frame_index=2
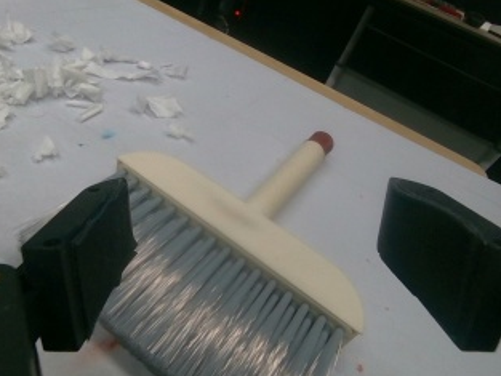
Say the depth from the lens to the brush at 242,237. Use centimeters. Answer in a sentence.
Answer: Its depth is about 18.0 cm.
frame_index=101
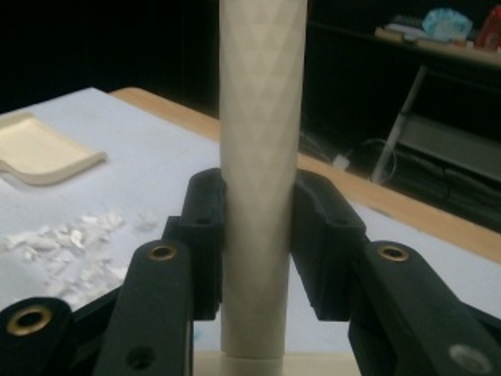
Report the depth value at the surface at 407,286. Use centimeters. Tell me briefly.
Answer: 6.3 cm from the camera.
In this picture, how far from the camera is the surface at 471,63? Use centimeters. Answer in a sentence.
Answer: That's 99.7 cm.
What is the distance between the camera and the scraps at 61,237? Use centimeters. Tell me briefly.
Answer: Estimated at 33.2 cm.
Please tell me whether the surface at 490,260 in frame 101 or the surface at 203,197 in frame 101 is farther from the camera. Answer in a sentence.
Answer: It would be the surface at 490,260 in frame 101.
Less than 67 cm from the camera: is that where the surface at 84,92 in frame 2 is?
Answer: Yes.
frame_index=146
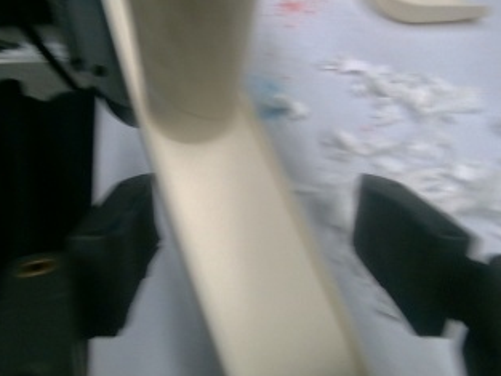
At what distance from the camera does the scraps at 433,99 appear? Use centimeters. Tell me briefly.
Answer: 27.7 cm, roughly.
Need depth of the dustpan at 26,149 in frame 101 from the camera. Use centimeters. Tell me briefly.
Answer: Around 44.9 cm.
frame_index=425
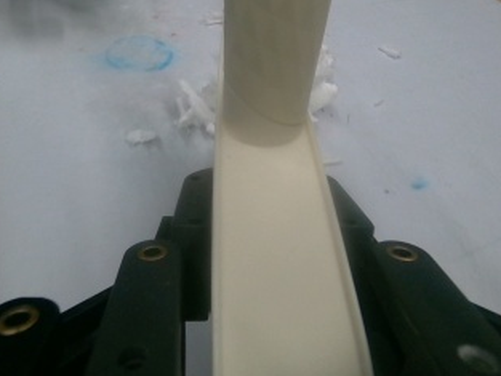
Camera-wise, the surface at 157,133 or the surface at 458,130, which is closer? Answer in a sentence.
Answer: The closer one is the surface at 157,133.
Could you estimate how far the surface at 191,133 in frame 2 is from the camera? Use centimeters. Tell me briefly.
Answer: Close to 28.3 cm.
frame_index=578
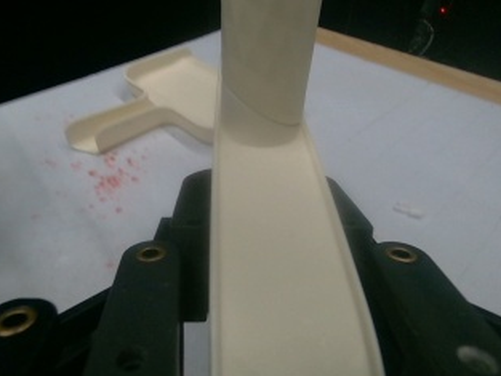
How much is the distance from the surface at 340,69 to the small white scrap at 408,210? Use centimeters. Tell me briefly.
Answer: Around 21.9 cm.
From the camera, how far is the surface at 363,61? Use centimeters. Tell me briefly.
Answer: Looks like 42.1 cm.
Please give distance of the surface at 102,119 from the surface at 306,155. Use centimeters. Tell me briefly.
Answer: Somewhere around 24.0 cm.
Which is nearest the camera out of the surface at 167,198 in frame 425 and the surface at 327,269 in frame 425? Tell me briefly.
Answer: Looks like the surface at 327,269 in frame 425.
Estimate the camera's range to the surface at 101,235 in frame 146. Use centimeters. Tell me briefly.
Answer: Looks like 6.9 cm.
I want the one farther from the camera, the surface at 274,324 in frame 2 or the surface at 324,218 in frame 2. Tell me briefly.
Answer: the surface at 324,218 in frame 2
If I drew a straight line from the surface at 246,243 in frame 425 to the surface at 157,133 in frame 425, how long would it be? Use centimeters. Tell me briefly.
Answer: Looks like 14.9 cm.
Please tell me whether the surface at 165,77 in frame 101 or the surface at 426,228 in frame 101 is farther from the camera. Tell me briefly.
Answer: The surface at 165,77 in frame 101, by depth.
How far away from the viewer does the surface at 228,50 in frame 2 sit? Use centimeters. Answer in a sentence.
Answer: That's 45.1 cm.
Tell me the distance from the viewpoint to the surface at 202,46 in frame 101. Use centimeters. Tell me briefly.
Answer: Approximately 160.2 cm.
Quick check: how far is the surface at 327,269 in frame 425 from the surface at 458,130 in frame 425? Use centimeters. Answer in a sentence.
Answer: The distance is about 22.7 cm.
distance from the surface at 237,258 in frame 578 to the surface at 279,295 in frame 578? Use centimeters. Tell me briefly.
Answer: Around 1.2 cm, point to point.
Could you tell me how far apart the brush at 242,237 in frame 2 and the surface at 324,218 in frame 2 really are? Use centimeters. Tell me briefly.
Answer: ~10.1 cm
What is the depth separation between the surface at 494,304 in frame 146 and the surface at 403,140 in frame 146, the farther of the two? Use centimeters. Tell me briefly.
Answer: 18.3 cm.
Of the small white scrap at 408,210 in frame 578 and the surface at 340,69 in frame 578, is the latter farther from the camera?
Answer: Yes.
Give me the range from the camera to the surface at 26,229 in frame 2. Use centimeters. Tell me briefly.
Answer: Close to 16.7 cm.
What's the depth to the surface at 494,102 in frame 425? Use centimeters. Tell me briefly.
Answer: Depth: 27.8 cm.
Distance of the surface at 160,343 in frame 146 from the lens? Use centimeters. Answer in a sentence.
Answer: It's roughly 16.0 cm from the lens.
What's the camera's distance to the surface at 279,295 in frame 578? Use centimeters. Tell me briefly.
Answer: Looks like 6.9 cm.
